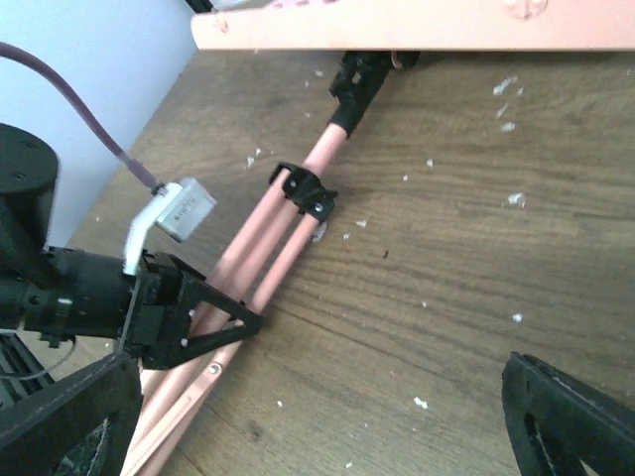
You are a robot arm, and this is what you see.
the point at (x=592, y=338) camera range (inches): 8.1
the point at (x=84, y=28) distance from the point at (x=592, y=338) (inches): 32.8
the point at (x=494, y=216) camera depth (inches): 10.6
